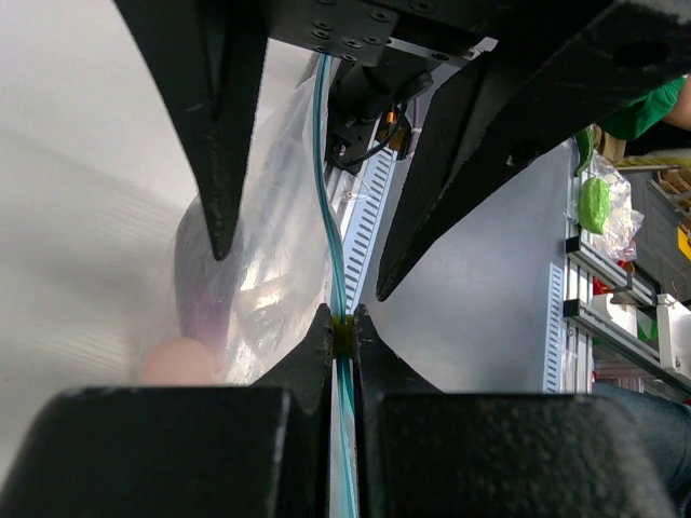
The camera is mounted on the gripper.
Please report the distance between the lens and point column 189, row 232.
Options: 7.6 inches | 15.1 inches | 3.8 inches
15.1 inches
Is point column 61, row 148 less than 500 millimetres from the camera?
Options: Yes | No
Yes
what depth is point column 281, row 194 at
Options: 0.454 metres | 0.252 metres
0.454 metres
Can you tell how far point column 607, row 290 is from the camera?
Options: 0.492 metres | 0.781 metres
0.781 metres
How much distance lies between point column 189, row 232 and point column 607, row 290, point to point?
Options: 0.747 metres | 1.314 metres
0.747 metres
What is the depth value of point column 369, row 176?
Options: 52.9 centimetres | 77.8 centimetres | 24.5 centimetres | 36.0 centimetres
52.9 centimetres
